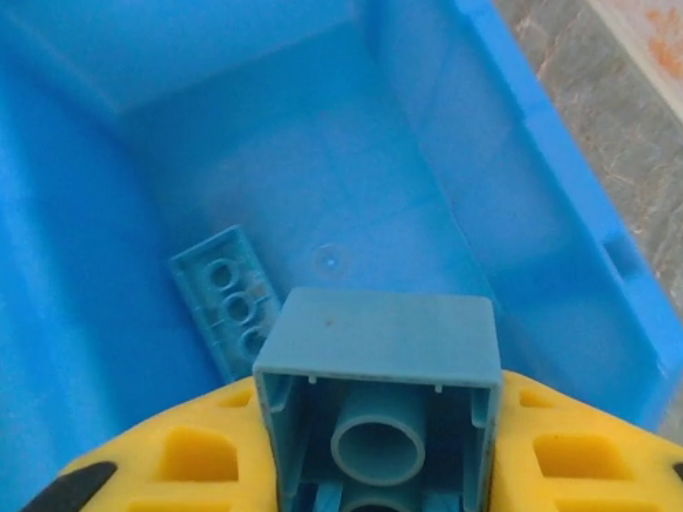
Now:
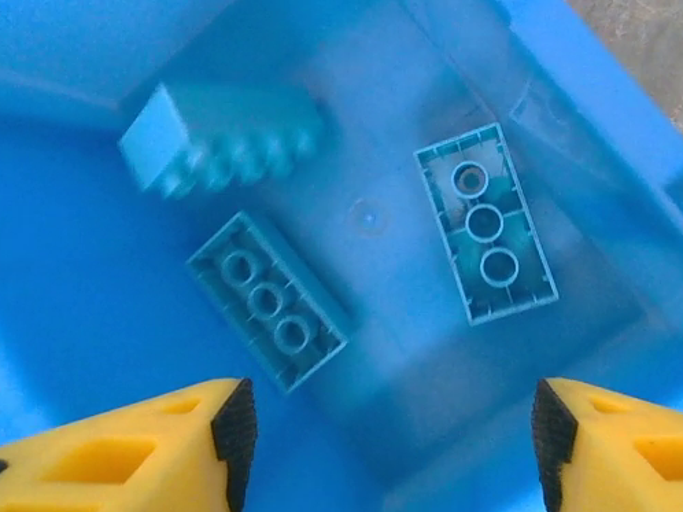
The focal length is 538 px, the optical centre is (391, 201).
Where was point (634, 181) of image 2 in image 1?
[583, 238]
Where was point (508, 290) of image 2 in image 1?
hidden
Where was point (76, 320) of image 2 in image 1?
[97, 269]
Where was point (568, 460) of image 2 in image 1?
on the gripper
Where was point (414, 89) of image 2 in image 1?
[392, 167]
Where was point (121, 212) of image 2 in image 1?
[122, 200]
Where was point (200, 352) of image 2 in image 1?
[171, 338]
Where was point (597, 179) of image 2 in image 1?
[546, 244]
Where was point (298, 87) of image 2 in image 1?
[295, 140]
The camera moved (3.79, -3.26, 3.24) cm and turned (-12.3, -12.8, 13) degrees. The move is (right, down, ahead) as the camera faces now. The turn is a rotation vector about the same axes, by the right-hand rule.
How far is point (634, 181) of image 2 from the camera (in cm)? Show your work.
In image 1: (583, 238)
Lens distortion: small
Without the rotation = (583, 238) rotated by (12.3, 12.8, -13) degrees = (728, 54)
Shift in y = 54 - 181 = -127 px
Pixels from centre = 54 - 201 = -147 px
Depth = (focal length * move down - pixels from centre * move ahead) / shift = (538 * (-3.26) - (-147) * 3.24) / (-127) = (-1753.88 - (-476.28)) / (-127) = -1277.6 / (-127) = 10.1 cm
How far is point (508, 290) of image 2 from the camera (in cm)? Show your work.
In image 1: hidden, so can't triangulate
Depth ≈ 19.5 cm
